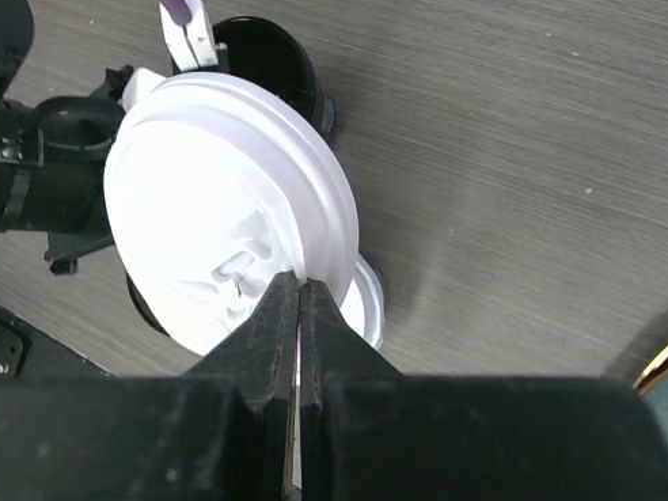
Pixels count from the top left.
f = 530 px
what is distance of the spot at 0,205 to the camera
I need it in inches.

I'd say 8.4 in.

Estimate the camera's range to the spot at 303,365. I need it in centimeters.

9.1 cm, roughly.

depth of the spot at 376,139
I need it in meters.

Somewhere near 0.392 m.

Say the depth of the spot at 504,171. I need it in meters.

Maybe 0.369 m.

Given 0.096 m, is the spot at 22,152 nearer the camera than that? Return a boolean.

False

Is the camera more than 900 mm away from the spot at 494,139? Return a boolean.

False

